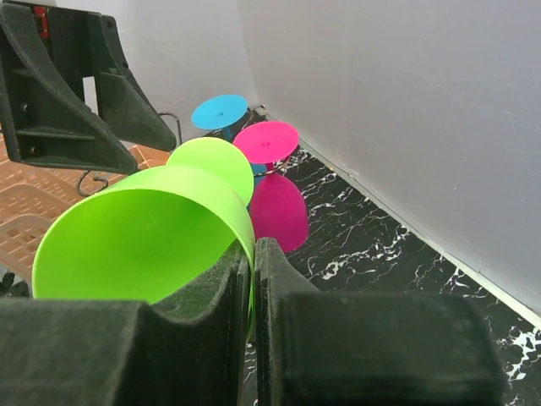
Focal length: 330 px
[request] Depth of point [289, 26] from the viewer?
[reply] About 71.8 centimetres from the camera.
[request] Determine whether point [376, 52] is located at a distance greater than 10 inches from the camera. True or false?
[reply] true
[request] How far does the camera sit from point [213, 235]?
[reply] Roughly 18.8 centimetres.
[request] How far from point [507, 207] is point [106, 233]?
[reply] I'd say 55.4 centimetres.
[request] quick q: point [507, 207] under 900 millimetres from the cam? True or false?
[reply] true
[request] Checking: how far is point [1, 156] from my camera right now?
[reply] 61.9 centimetres or so.
